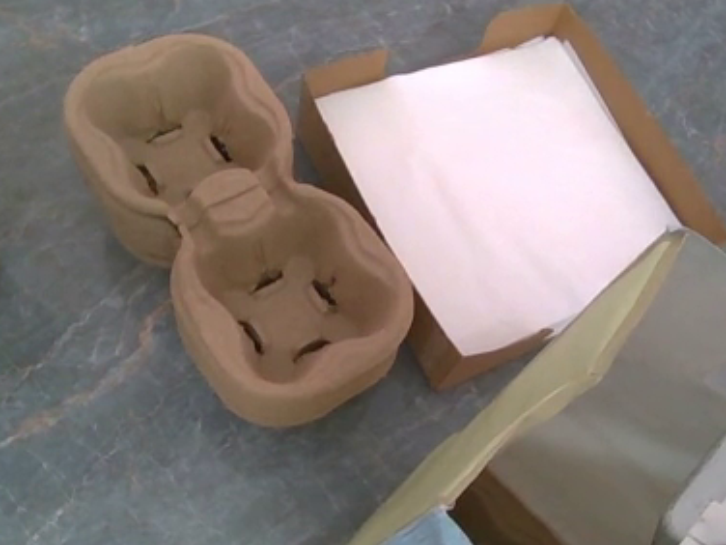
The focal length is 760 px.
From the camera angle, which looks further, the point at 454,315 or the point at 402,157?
the point at 402,157

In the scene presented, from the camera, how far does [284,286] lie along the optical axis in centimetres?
41.4

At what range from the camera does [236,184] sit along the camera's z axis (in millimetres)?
390

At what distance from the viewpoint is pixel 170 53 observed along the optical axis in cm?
41.9

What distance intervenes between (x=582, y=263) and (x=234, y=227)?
8.73 inches

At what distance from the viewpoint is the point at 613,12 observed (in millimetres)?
633

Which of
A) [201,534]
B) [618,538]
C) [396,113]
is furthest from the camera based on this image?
[396,113]

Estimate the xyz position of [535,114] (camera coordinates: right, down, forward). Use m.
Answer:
(0.119, -0.108, 0.528)

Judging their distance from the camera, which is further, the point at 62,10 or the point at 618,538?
the point at 62,10

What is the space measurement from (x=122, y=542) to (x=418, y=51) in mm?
395

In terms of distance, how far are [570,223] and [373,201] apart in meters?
0.128

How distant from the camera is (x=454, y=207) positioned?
1.572ft

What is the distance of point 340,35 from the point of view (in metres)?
0.573

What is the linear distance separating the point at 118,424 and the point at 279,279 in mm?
120

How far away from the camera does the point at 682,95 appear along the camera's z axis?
23.73 inches

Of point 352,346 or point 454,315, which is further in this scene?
point 454,315

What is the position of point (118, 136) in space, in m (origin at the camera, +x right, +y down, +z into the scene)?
(-0.131, -0.073, 0.418)

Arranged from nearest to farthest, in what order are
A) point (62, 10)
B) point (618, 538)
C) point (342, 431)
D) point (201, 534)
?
point (618, 538), point (201, 534), point (342, 431), point (62, 10)

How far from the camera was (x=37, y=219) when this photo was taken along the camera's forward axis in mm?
469

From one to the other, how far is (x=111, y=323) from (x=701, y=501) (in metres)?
0.351

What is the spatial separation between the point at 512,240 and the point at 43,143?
302 millimetres

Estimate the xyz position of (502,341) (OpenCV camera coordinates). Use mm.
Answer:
(82, 40, 440)

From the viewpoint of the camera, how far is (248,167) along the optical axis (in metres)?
0.432
